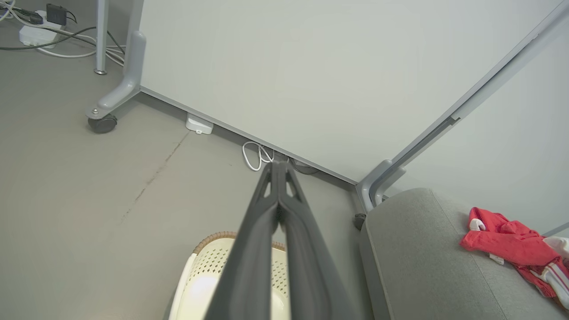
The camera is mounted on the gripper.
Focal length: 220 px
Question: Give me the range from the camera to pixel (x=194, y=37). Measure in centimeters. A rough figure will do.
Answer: ~60 centimeters

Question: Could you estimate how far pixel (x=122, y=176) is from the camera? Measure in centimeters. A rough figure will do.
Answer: ~53 centimeters

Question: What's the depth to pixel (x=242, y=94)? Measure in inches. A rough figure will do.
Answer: ~28 inches

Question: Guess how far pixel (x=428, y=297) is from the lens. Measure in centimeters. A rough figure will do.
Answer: ~43 centimeters

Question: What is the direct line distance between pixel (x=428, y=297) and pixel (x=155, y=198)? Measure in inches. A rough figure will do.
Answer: ~26 inches

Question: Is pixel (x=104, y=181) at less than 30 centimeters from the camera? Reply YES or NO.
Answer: NO

